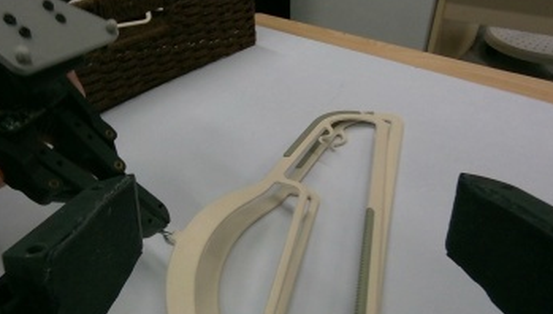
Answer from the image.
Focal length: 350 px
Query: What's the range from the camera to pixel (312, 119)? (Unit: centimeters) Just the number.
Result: 37.4
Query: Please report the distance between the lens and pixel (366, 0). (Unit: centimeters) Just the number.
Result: 150.3
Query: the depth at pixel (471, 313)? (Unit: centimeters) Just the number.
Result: 20.6
